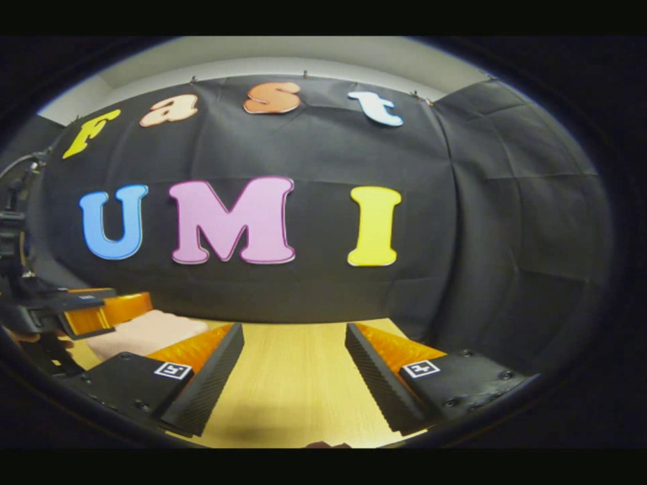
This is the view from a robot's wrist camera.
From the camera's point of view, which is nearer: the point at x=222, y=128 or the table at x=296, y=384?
The table at x=296, y=384

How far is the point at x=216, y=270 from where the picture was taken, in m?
0.546 meters

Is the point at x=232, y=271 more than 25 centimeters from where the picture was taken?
Yes

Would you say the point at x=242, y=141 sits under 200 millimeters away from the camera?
No

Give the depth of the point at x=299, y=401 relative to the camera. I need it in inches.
12.2 inches

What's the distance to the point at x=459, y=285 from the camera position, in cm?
67.1 centimeters

